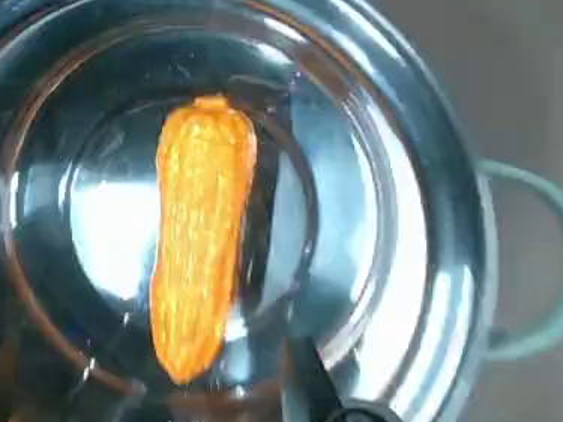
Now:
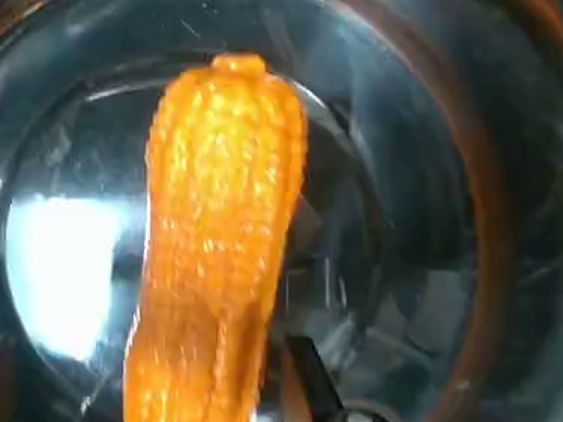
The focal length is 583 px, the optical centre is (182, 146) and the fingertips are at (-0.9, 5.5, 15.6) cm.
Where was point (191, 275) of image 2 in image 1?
[185, 236]
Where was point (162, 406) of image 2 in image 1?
[173, 313]
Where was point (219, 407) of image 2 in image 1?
[206, 311]
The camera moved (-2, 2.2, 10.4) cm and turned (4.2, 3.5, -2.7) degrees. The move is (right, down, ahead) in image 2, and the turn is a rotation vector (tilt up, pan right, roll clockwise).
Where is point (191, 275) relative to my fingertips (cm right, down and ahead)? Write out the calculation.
In image 1: (185, 236)
Lens distortion: small
With the camera's turn undone = (185, 236) rotated by (-4.2, -3.5, 2.7) degrees = (144, 280)
Disparity in x = 144 − 191 = -47 px
Pixels from centre = 144 − 182 = -38 px
Depth = (focal length × move right − pixels from centre × move ahead) / disparity = (583 × (-2) − (-38) × 10.4) / (-47) = (-1166 − (-395.2)) / (-47) = -770.8 / (-47) = 16.4 cm
Right of the camera = (x − centre x) × depth / focal length = (191 − 182) × 16.4 / 583 = 0.3 cm
Down from the camera = (y − centre y) × depth / focal length = (275 − 146) × 16.4 / 583 = 3.6 cm
From the fingertips = (right, down, depth) − fingertips = (0.3, 3.6, 16.4) − (-0.9, 5.5, 15.6) = (1.2, -1.9, 0.8) cm
Would the fingertips close on that exact spot? maybe
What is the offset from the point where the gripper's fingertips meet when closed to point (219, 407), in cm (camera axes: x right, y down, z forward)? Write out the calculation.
In image 1: (206, 311)
Lens distortion: small
With the camera's turn undone = (206, 311) rotated by (-4.2, -3.5, 2.7) degrees = (162, 358)
Disparity in x = 162 − 219 = -57 px
Pixels from centre = 162 − 182 = -20 px
Depth = (focal length × move right − pixels from centre × move ahead) / disparity = (583 × (-2) − (-20) × 10.4) / (-57) = (-1166 − (-208)) / (-57) = -958 / (-57) = 16.8 cm
Right of the camera = (x − centre x) × depth / focal length = (219 − 182) × 16.8 / 583 = 1.1 cm
Down from the camera = (y − centre y) × depth / focal length = (407 − 146) × 16.8 / 583 = 7.5 cm
From the fingertips = (right, down, depth) − fingertips = (1.1, 7.5, 16.8) − (-0.9, 5.5, 15.6) = (2.0, 2.0, 1.2) cm
Would the fingertips close on that exact spot? no
